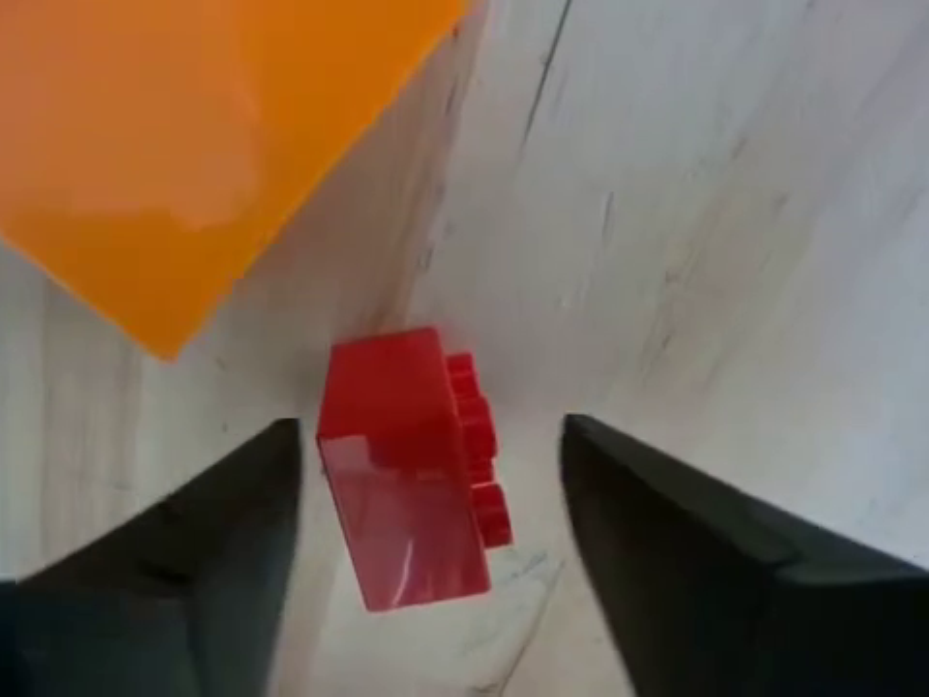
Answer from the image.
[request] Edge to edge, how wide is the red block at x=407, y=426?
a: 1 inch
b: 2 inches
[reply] a
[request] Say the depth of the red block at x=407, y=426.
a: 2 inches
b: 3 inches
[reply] b
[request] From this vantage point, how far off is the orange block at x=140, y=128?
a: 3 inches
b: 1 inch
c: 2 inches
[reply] a
